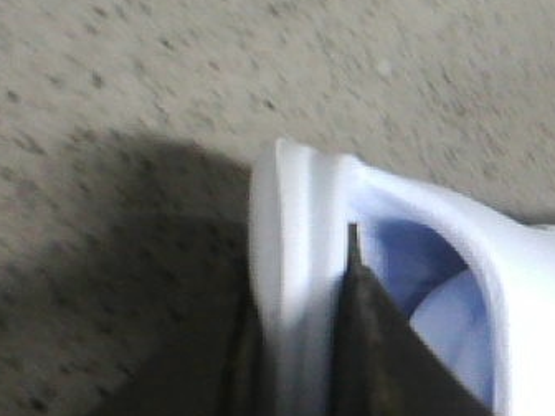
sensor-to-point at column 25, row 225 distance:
14 cm
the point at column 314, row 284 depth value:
12 cm
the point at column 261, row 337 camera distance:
11 cm
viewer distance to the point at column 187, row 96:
18 cm
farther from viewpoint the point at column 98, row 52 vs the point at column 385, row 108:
The point at column 385, row 108
